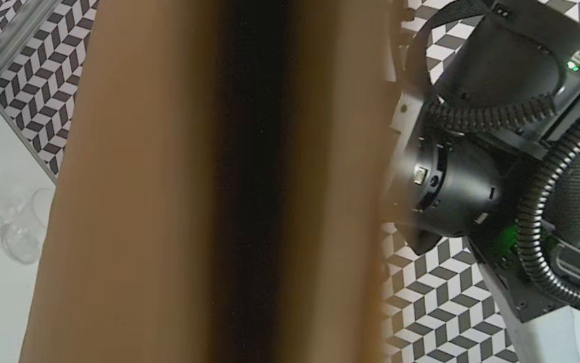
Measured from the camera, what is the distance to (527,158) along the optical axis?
0.28 m

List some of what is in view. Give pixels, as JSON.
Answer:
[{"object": "bag", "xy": [126, 259]}]

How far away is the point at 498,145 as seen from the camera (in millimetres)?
276

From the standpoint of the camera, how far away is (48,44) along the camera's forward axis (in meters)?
0.71

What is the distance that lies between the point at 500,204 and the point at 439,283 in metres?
0.52

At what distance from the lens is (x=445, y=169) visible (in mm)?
271

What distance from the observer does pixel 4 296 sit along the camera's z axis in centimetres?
53.5

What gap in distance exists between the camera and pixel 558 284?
0.963ft

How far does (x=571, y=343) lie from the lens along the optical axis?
0.34 meters

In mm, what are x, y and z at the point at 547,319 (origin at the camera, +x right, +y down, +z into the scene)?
(140, 70, 319)

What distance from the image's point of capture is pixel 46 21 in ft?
2.29

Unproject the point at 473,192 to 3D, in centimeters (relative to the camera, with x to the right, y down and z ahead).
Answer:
(9.2, 0.3, 28.1)
